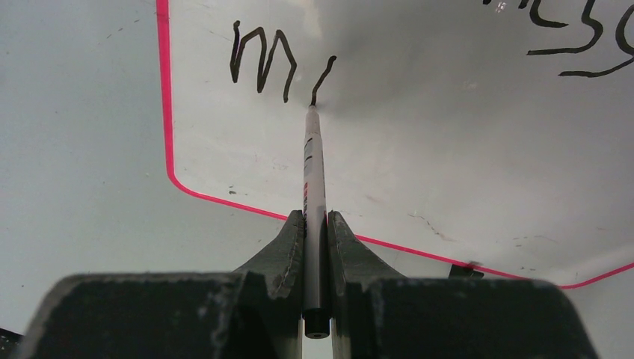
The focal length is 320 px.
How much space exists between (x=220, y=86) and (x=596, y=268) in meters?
0.367

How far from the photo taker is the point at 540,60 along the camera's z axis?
0.521ft

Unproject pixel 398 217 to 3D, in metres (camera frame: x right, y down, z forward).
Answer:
(0.066, 0.031, 0.271)

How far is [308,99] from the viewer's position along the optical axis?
0.190 metres

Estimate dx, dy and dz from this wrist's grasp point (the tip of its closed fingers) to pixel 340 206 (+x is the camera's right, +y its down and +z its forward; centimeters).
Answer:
(1.8, 0.4, 11.8)

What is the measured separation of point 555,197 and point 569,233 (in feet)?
0.187

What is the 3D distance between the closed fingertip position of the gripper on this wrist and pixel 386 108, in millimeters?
82

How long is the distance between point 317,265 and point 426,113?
4.90 inches

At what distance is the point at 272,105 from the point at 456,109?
0.109m

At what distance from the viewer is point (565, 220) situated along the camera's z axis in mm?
253

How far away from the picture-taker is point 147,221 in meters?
0.291

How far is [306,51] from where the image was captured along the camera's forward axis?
16.8 centimetres

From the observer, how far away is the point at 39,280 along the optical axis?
279mm

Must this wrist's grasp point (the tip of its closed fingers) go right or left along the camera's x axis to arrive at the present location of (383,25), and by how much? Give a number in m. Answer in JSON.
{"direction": "right", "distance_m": 0.031}

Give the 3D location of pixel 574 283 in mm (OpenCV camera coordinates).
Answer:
(262, 105, 328)

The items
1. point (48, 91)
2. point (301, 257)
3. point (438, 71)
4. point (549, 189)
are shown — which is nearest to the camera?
point (301, 257)

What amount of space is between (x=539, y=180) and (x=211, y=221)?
268 mm

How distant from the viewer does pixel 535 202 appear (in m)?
0.240

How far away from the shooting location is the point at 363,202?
260 mm

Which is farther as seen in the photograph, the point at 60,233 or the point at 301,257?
the point at 60,233

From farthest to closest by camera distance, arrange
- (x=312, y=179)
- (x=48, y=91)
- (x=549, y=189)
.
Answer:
(x=48, y=91) → (x=549, y=189) → (x=312, y=179)

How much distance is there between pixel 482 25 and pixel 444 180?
11.1 cm

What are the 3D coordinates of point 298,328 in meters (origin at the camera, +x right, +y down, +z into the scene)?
(-0.006, 0.041, 0.090)

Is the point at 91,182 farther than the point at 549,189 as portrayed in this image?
Yes

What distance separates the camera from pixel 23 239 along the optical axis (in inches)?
10.86

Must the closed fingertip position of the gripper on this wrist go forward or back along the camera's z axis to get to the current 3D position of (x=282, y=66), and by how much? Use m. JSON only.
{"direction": "forward", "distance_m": 0.026}
